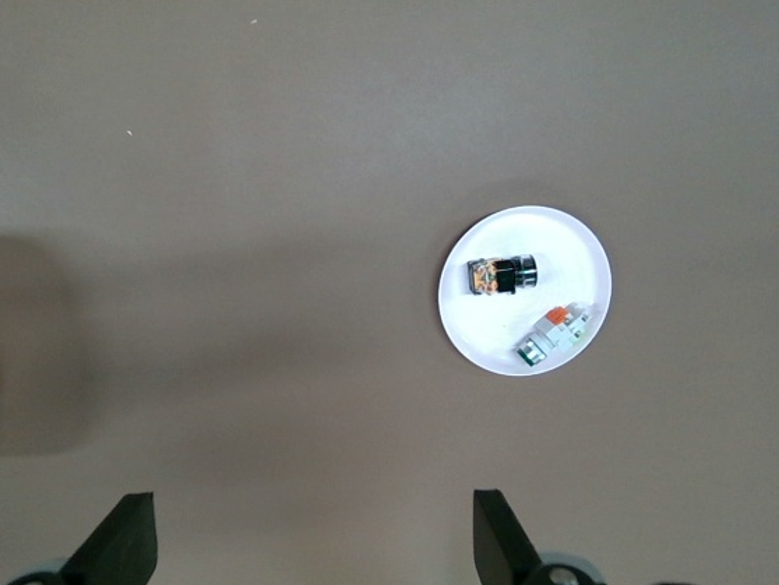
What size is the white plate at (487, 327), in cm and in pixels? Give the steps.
Actual size ≈ 18.6 cm
Opposite edges: (439, 291), (610, 291)
Size in pixels = 610 − 439 = 171 px
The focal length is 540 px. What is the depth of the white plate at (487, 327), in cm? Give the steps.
Distance from the camera = focal length × actual size / size in pixels = 540 × 18.6 / 171 = 58.7 cm
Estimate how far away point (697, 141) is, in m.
0.555
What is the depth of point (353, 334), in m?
0.601
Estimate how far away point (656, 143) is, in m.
0.555
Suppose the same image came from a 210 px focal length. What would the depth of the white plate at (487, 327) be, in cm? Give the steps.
Distance from the camera = focal length × actual size / size in pixels = 210 × 18.6 / 171 = 22.8 cm
